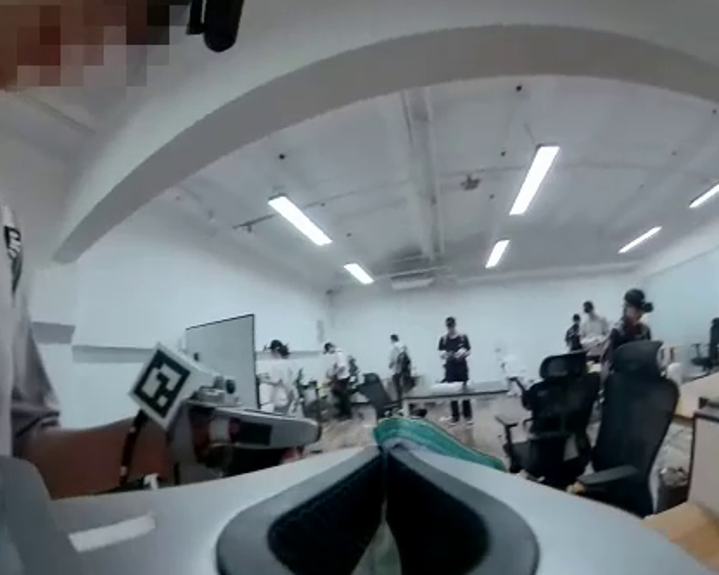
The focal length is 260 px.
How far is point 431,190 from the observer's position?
362.3 centimetres

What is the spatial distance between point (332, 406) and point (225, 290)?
131.29 inches

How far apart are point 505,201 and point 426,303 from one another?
8.378 feet

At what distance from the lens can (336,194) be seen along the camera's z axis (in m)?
3.664

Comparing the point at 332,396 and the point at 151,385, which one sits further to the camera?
the point at 332,396

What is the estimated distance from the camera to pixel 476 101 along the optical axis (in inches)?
91.02

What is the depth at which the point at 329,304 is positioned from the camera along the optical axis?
611.2 centimetres

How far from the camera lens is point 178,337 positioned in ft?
9.363

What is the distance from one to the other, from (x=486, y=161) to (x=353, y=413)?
529.3cm

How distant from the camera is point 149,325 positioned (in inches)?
98.91

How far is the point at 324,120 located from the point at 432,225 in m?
2.662

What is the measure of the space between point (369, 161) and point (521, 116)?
184.4 centimetres

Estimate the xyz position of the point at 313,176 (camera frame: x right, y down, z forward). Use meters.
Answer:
(-0.592, -1.412, 3.287)

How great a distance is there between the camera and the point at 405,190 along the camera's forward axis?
3.552 metres

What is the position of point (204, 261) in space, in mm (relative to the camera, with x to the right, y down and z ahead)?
(-2146, -400, 3454)

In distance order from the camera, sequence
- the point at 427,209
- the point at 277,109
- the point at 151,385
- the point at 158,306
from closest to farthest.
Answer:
the point at 151,385 → the point at 277,109 → the point at 158,306 → the point at 427,209

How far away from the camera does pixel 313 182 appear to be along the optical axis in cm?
337.9

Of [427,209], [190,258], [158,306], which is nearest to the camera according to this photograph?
[158,306]

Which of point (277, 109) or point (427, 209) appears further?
point (427, 209)

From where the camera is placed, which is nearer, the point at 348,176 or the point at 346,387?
the point at 348,176

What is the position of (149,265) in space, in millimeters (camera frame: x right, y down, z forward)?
(-2393, -320, 2635)

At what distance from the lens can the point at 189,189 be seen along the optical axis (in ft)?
9.899

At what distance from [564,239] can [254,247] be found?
627.7cm
